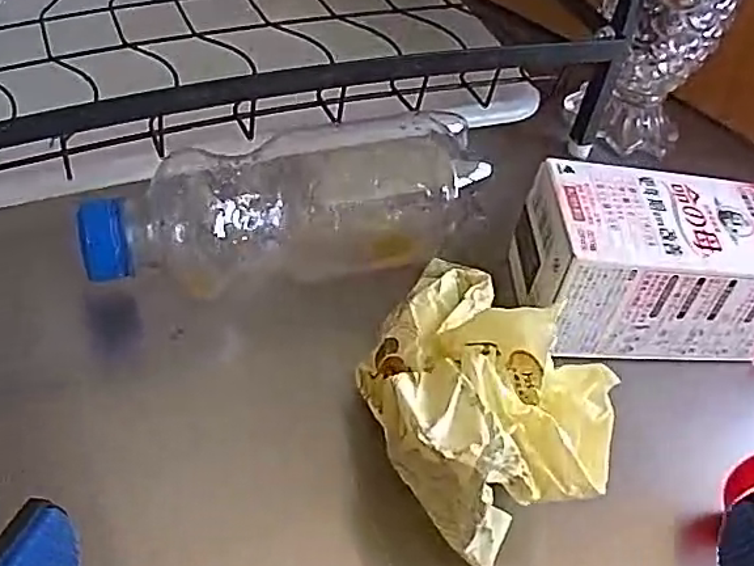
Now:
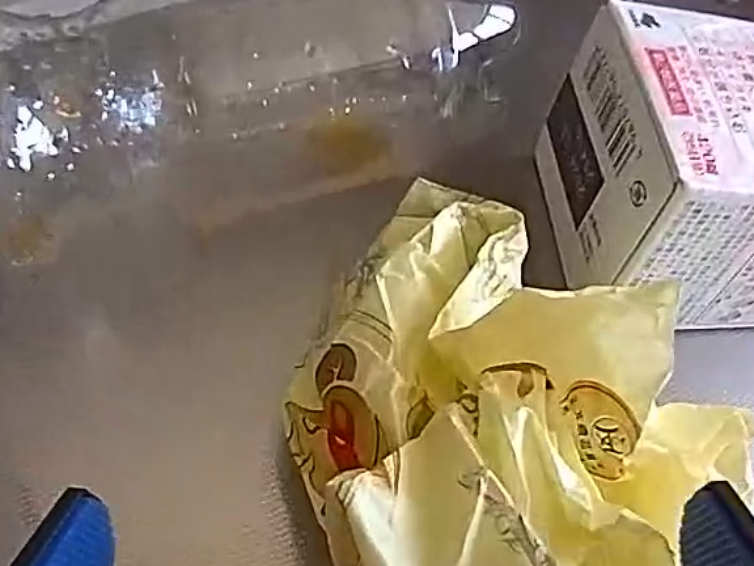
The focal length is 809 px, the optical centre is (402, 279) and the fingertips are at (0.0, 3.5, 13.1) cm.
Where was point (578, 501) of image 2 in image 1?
[509, 402]
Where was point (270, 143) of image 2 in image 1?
[349, 237]
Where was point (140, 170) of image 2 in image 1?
[270, 249]
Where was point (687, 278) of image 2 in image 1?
[590, 317]
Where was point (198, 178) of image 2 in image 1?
[304, 255]
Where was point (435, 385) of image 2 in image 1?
[438, 353]
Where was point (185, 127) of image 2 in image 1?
[304, 222]
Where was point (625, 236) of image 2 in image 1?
[550, 291]
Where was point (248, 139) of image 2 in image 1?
[338, 232]
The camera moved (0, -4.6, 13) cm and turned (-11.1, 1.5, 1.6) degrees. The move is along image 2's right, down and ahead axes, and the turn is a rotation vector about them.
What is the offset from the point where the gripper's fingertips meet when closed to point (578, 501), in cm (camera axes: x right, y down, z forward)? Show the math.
Match in image 1: (509, 402)
Lens distortion: small
Corrected for the turn = (509, 402) rotated by (11.1, -1.5, -1.6) degrees = (488, 241)
Parallax in y = 241 - 501 = -260 px
Pixels from centre = 241 - 279 = -38 px
Depth = (focal length * move down - pixels from centre * move ahead) / parallax = (809 * (-4.6) - (-38) * 13) / (-260) = (-3721.4 - (-494)) / (-260) = -3227.4 / (-260) = 12.4 cm
Right of the camera ~ 2.8 cm
Down from the camera ~ 3.6 cm
From the fingertips = (right, down, depth) - fingertips = (2.8, 3.6, 12.4) - (0.0, 3.5, 13.1) = (2.8, 0.1, -0.7) cm
Is that point where the fingertips would close? maybe
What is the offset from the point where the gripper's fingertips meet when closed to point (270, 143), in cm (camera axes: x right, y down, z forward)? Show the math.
Match in image 1: (349, 237)
Lens distortion: small
Corrected for the turn = (349, 237) rotated by (11.1, -1.5, -1.6) degrees = (322, 78)
Parallax in y = 78 - 143 = -65 px
Pixels from centre = 78 - 279 = -201 px
Depth = (focal length * move down - pixels from centre * move ahead) / parallax = (809 * (-4.6) - (-201) * 13) / (-65) = (-3721.4 - (-2613)) / (-65) = -1108.4 / (-65) = 17.1 cm
Right of the camera = (x - centre x) * depth / focal length = (270 - 402) * 17.1 / 809 = -2.8 cm
Down from the camera = (y - centre y) * depth / focal length = (143 - 279) * 17.1 / 809 = -2.9 cm
From the fingertips = (right, down, depth) - fingertips = (-2.8, -2.9, 17.1) - (0.0, 3.5, 13.1) = (-2.8, -6.4, 4.0) cm
Is that point where the fingertips would close? no
